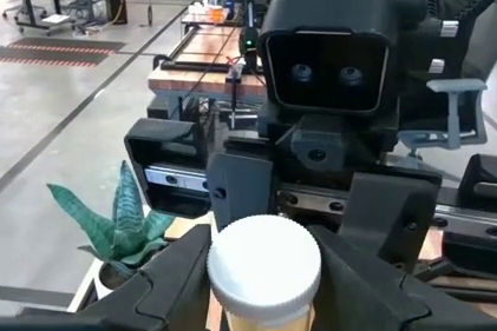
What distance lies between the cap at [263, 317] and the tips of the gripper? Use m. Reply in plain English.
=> The gap from the gripper tips to the cap at [263, 317] is around 0.027 m.
